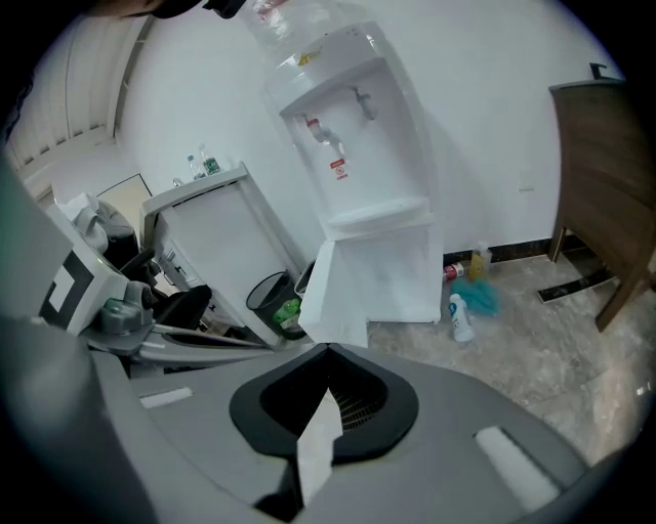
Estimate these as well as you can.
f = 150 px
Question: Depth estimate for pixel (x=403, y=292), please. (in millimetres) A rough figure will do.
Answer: 480

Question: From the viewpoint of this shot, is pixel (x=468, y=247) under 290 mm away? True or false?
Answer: False.

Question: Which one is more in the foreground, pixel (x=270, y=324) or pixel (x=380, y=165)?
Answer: pixel (x=380, y=165)

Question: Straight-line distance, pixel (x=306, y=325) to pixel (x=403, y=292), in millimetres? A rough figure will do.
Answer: 382

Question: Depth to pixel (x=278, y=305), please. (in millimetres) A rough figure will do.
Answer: 634

